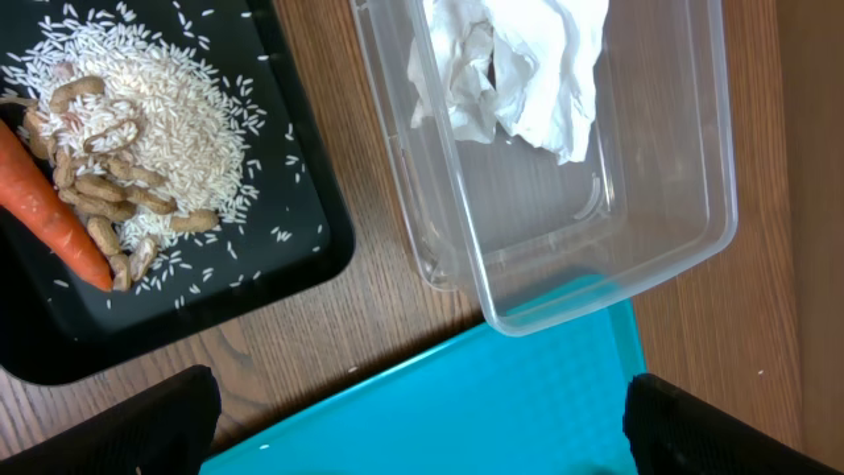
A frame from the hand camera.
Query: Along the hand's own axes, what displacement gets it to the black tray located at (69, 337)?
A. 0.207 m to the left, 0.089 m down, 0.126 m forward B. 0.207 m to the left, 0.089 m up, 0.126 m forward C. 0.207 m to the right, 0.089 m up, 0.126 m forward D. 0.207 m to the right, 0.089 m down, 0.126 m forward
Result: A.
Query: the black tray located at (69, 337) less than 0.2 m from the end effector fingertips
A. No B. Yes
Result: A.
